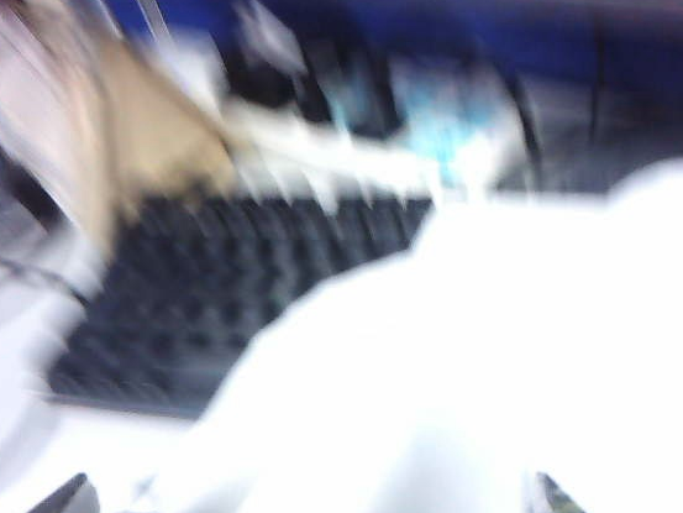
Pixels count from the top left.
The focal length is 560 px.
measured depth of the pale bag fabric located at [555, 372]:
16.5 centimeters
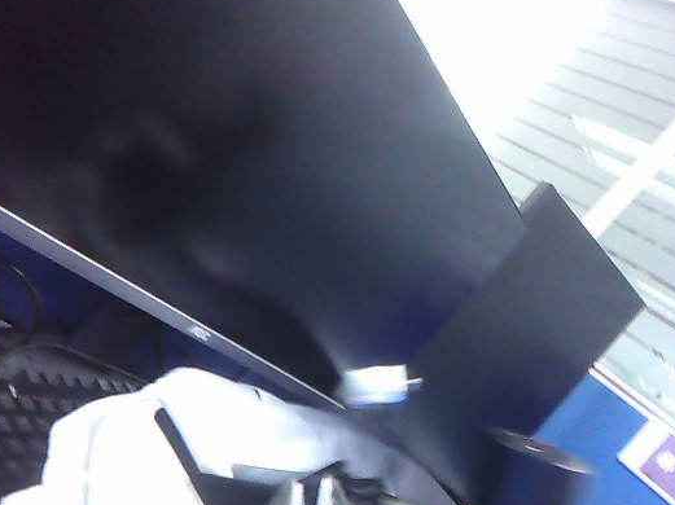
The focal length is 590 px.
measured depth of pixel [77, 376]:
55.7 centimeters
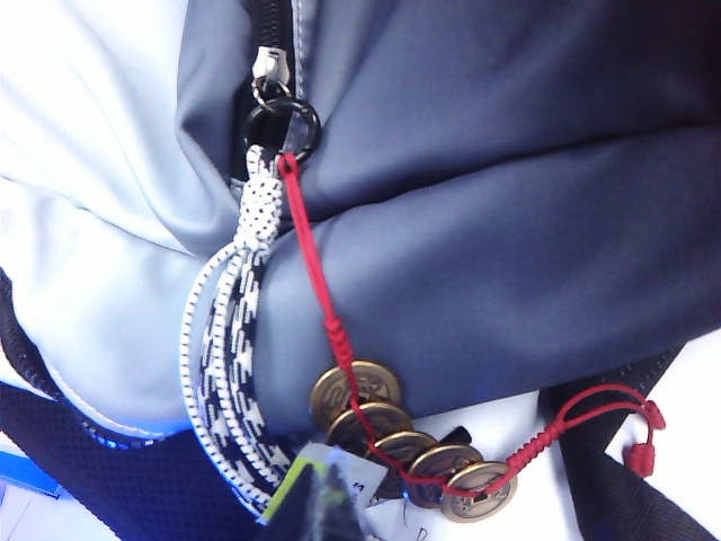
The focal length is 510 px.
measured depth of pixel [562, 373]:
13.4 centimeters
